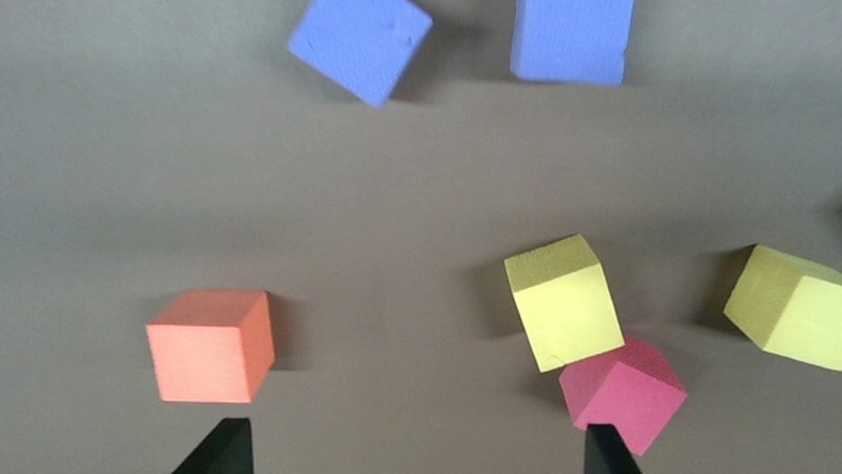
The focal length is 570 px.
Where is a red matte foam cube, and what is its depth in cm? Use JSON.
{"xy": [627, 388], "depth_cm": 39.1}
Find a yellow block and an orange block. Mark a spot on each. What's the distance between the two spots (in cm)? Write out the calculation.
Yellow block: at (556, 281), depth ~ 36.5 cm
Orange block: at (211, 340), depth ~ 37.7 cm
Difference across the image ~ 23.2 cm
Depth difference = 37.7 - 36.5 = 1.2 cm
Straight-line distance = sqrt(difference across the image**2 + depth difference**2) = sqrt(23.2**2 + 1.2**2) = 23.2 cm
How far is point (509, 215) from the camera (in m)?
0.41
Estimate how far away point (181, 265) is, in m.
0.42
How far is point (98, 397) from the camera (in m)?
0.46
